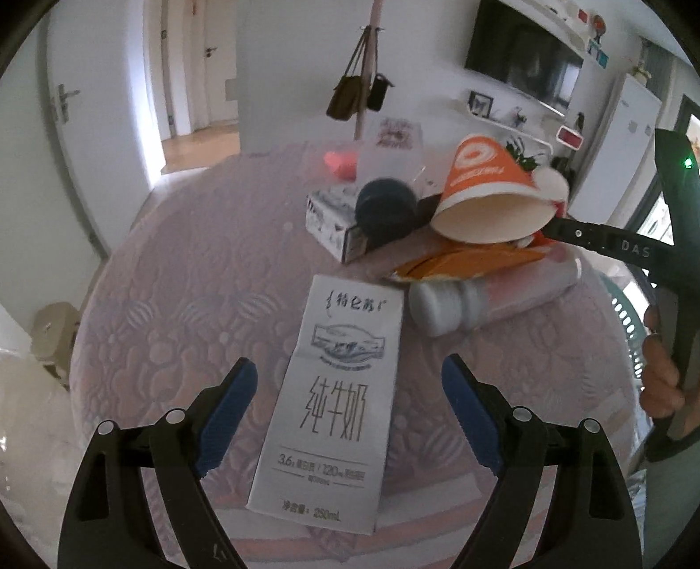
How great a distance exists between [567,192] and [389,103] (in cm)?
157.8

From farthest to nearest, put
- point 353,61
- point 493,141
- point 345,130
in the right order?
point 345,130
point 353,61
point 493,141

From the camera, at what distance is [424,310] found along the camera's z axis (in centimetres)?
15.9

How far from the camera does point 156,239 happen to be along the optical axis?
0.714ft

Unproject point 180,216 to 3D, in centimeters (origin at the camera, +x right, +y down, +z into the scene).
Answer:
(-17.8, -7.2, 24.0)

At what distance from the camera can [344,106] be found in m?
1.161

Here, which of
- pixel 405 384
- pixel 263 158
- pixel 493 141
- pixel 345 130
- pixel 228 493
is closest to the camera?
pixel 228 493

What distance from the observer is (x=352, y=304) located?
15.0cm

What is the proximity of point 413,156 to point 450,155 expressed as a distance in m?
0.249

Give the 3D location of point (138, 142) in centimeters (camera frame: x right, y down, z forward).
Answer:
(-145.4, -98.8, 125.7)

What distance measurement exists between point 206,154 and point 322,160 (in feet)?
7.418

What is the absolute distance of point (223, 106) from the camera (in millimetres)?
2319

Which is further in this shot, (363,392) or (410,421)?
(410,421)

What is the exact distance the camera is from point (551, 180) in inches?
9.00

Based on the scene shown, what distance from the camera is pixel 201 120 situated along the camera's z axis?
7.720 ft

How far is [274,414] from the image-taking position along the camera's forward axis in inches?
4.29

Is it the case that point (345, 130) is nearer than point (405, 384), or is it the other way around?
point (405, 384)

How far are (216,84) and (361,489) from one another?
335.9 cm

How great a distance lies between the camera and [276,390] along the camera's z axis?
6.05 inches

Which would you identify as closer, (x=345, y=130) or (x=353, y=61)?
(x=353, y=61)

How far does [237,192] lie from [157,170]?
215.0cm

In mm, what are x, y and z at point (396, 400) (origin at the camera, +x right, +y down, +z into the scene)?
(28, 70, 153)

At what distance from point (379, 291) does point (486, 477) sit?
0.138 m
